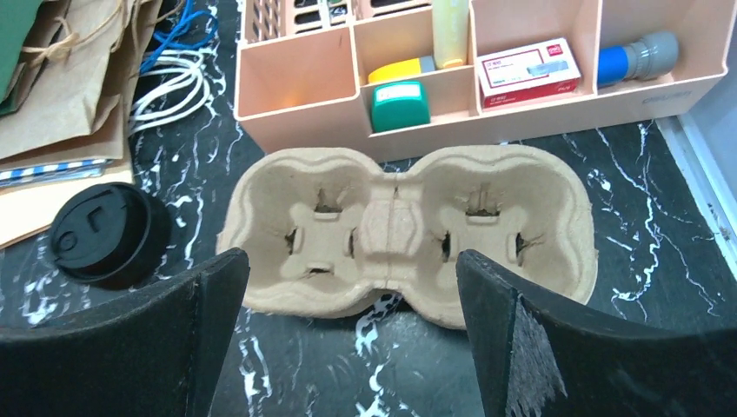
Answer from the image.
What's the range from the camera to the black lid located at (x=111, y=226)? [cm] 29.3 centimeters
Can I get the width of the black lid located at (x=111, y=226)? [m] 0.088 meters
